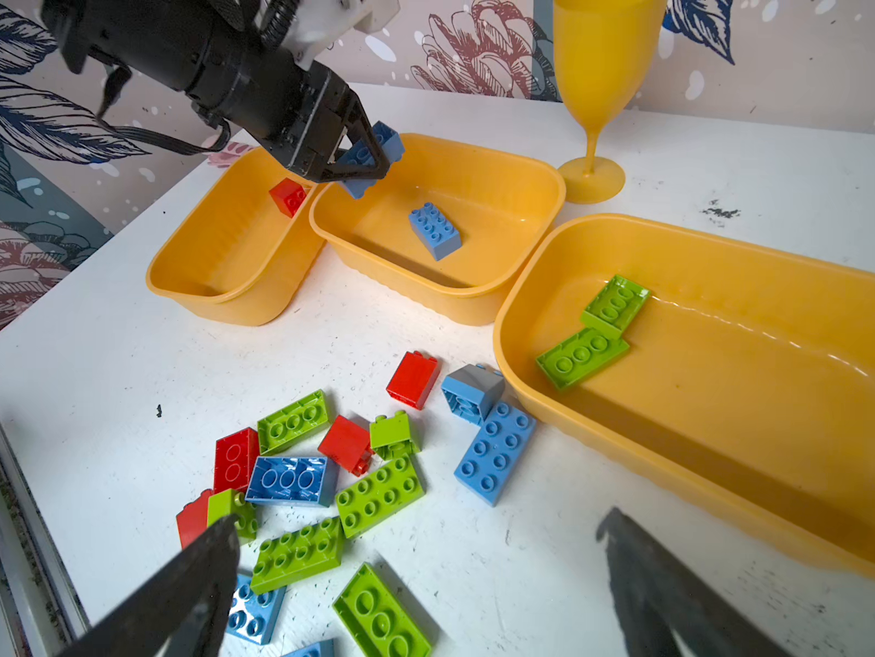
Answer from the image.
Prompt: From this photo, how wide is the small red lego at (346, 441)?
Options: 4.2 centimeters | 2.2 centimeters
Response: 4.2 centimeters

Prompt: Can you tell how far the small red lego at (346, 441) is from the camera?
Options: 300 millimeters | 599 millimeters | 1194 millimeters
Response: 300 millimeters

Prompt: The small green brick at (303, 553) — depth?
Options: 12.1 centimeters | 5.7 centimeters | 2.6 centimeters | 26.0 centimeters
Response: 26.0 centimeters

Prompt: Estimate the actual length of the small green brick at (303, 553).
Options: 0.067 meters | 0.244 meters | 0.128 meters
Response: 0.067 meters

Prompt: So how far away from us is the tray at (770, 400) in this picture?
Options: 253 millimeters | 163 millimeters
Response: 253 millimeters

